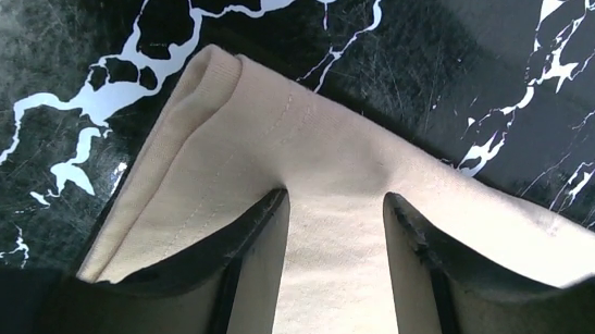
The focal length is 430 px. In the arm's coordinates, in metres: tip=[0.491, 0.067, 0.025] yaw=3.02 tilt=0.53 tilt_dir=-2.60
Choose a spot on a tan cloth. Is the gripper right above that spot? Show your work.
Tan cloth: pixel (239, 133)
Where the gripper would land: (327, 191)
Error right in the picture ≈ -0.028 m
Error up in the picture ≈ 0.030 m
Picture right, in the arm's axes = (cos(yaw), sin(yaw)) = (cos(3.02), sin(3.02)) = (-0.993, 0.121)
Picture up, in the arm's axes = (-sin(yaw), cos(yaw)) = (-0.121, -0.993)
Move = error right * picture right + error up * picture up = -0.028 * (-0.993, 0.121) + 0.030 * (-0.121, -0.993) = (0.024, -0.033) m
Goal = tip + move = (0.491, 0.067) + (0.024, -0.033) = (0.515, 0.034) m
Distance to move = sqrt(0.024^2 + (-0.033)^2) = 0.041 m
Lined up (within 0.02 m)? 0.041 >= 0.02, so no
